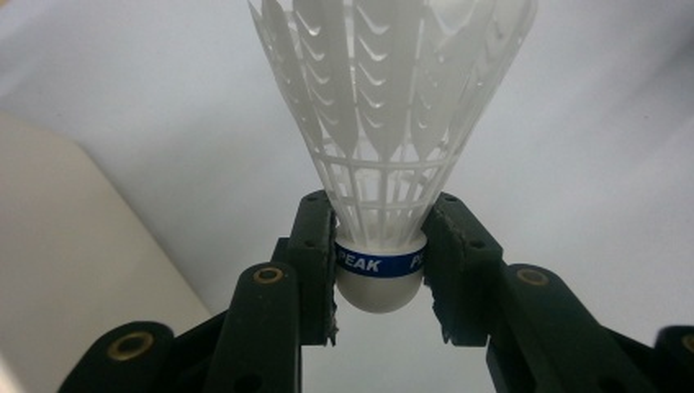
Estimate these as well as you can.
Identify the one closer to the camera: the point at (511, 321) or the point at (563, 97). The point at (511, 321)
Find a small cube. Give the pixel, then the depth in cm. Small cube not found
What distance is there between the white plastic shuttlecock @ (385, 148) and the point at (550, 35)? [cm] 27 cm
Depth of the point at (593, 248) from the viewer? [cm] 24 cm
